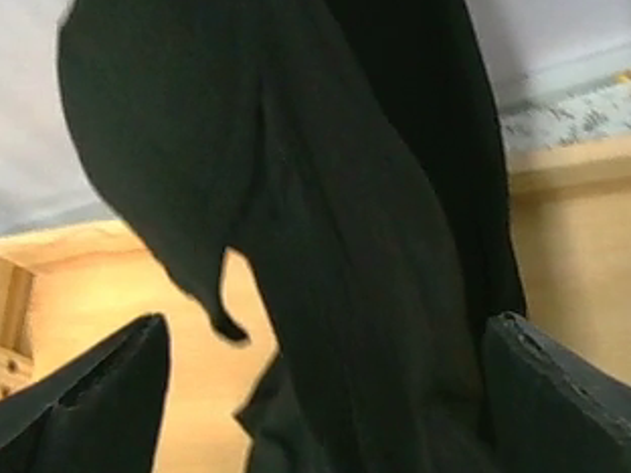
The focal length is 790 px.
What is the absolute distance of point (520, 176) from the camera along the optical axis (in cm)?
52.2

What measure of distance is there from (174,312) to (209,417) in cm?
9.3

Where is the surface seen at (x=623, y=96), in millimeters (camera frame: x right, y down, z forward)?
(224, -102, 567)

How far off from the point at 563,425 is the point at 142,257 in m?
0.582

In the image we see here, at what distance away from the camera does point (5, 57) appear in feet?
1.782

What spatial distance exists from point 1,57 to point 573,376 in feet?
1.712

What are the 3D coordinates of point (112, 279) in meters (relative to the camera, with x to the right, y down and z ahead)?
(-0.169, 0.036, 0.661)

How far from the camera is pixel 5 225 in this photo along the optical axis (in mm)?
746

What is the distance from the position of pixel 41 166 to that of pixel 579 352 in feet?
1.484

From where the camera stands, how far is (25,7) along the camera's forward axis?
50.4 cm

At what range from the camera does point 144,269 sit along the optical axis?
0.652 metres

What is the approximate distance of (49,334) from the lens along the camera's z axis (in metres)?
0.664

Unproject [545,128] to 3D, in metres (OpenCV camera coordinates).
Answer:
(0.169, -0.080, 0.579)

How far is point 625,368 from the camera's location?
1.583ft

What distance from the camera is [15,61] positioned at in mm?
548

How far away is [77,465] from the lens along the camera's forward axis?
9.9 cm
